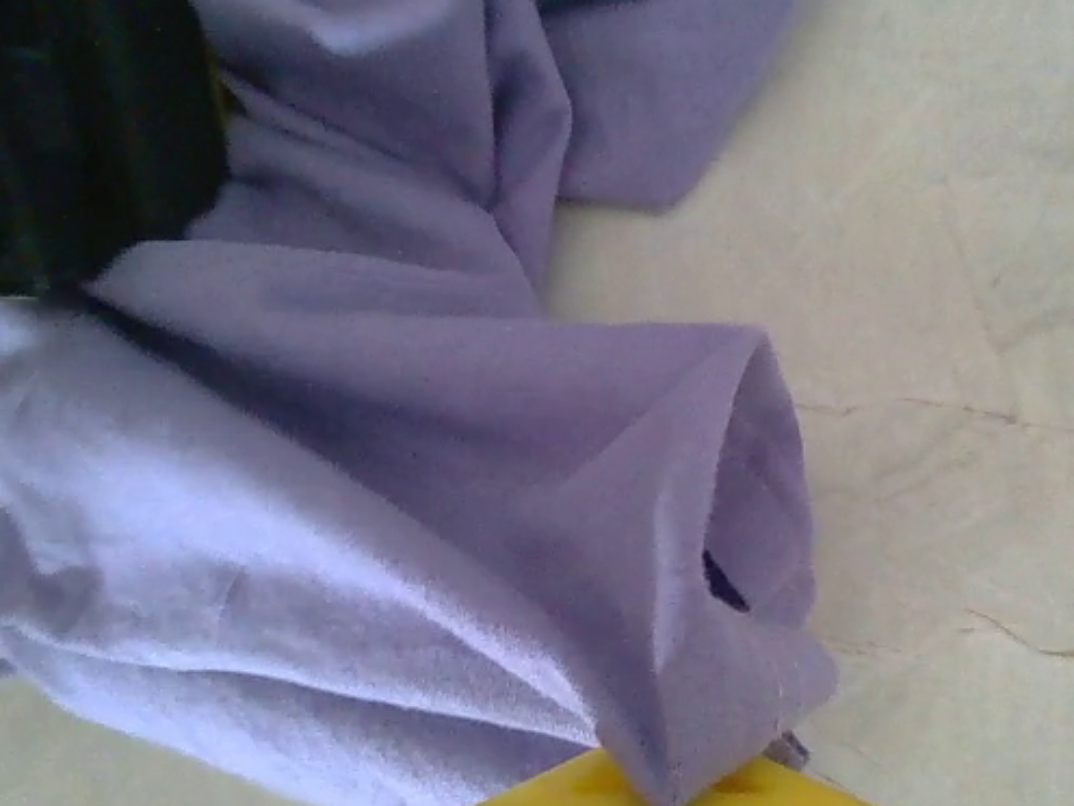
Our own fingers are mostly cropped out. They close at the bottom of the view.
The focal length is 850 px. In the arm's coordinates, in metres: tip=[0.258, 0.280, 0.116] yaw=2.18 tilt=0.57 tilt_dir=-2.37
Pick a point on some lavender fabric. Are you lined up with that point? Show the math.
Lavender fabric: pixel (336, 525)
Spot straight below the gripper: (670, 785)
Error right in the picture: about -0.051 m
Error up in the picture: about 0.030 m
Picture right, in the arm's axes = (cos(yaw), sin(yaw)) = (cos(2.18), sin(2.18)) = (-0.572, 0.820)
Picture up, in the arm's axes = (-sin(yaw), cos(yaw)) = (-0.820, -0.572)
Move = error right * picture right + error up * picture up = -0.051 * (-0.572, 0.820) + 0.030 * (-0.820, -0.572) = (0.005, -0.059) m
Goal = tip + move = (0.258, 0.280) + (0.005, -0.059) = (0.263, 0.221) m
Distance to move = sqrt(0.005^2 + (-0.059)^2) = 0.059 m
Lined up (within 0.02 m)? 0.059 >= 0.02, so no
